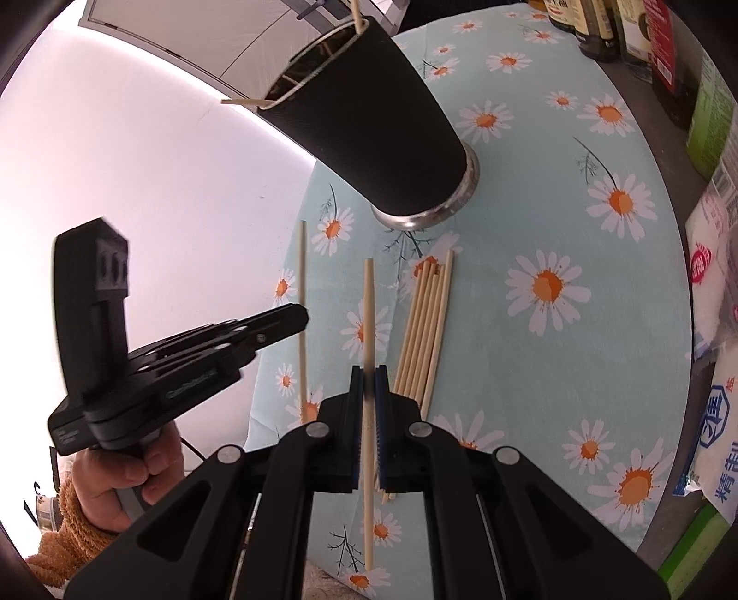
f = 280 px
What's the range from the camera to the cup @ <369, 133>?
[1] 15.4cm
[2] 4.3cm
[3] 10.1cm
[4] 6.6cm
1
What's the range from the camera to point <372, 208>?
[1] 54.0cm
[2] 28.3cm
2
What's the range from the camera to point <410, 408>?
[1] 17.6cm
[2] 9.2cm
2
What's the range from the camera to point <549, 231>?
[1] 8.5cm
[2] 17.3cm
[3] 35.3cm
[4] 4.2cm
2
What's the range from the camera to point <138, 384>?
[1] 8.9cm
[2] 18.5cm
1
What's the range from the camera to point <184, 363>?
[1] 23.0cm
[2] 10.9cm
2
